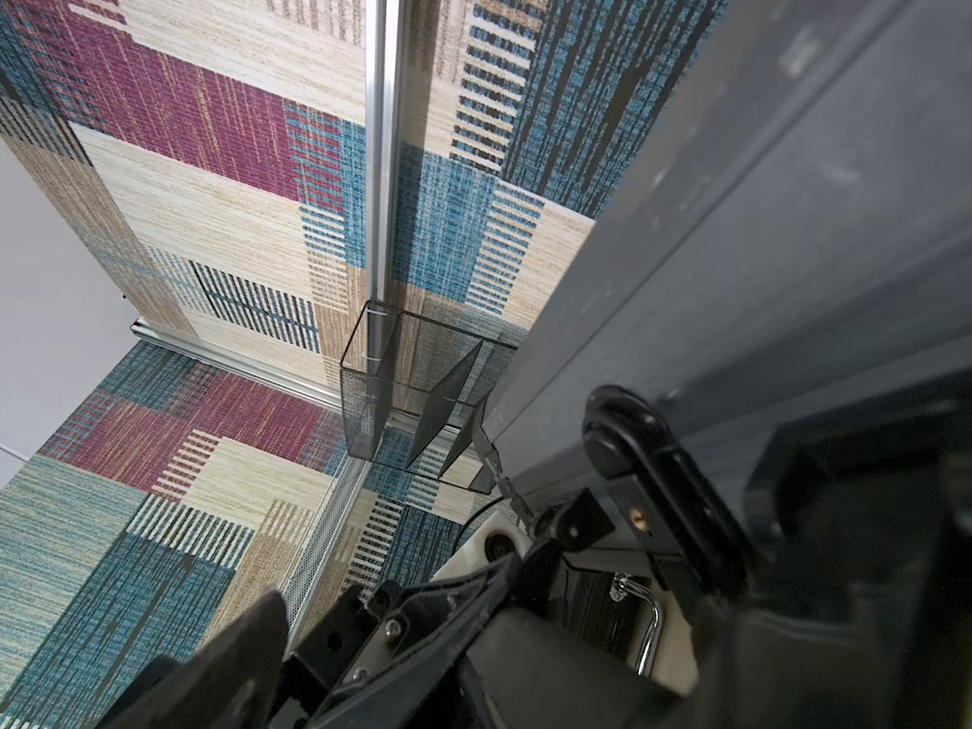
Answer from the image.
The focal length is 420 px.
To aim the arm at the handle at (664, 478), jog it 4 centimeters to the right and 2 centimeters up.
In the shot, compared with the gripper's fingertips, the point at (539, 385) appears higher.
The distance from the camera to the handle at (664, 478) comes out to 10 centimeters.
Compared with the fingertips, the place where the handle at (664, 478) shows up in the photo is higher.
